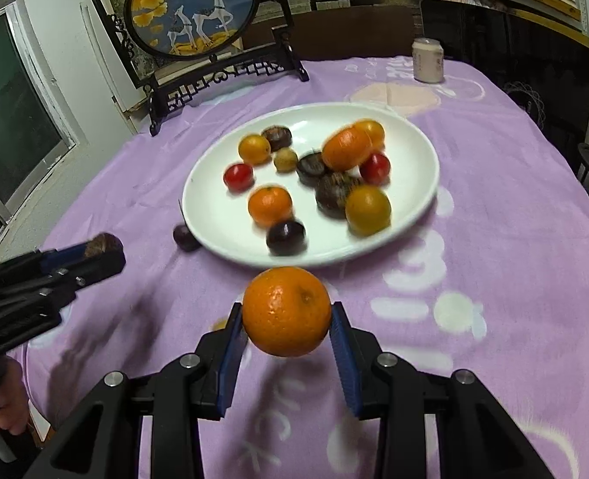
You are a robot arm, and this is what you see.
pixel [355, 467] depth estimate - 4.2 in.
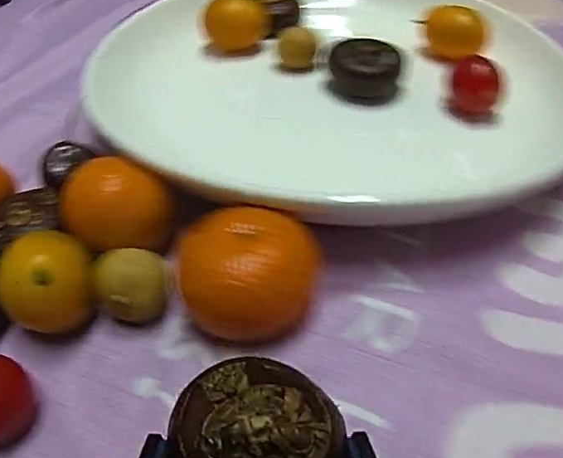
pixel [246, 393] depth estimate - 4.2 in.
